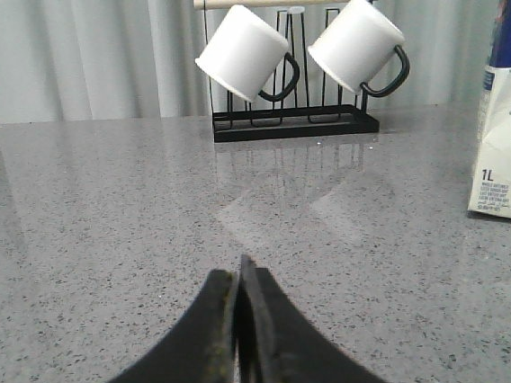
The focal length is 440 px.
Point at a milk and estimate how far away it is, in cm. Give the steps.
Position in the image: (499, 135)
Opposite edges: (496, 23), (496, 216)
Span in the image = 216 - 23 = 193 px
Real span ~ 13.8 cm
Depth = focal length * real span / span in the image = 440 * 13.8 / 193 = 31.5 cm
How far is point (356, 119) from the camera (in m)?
0.646
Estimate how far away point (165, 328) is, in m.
0.244
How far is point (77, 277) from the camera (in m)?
0.299
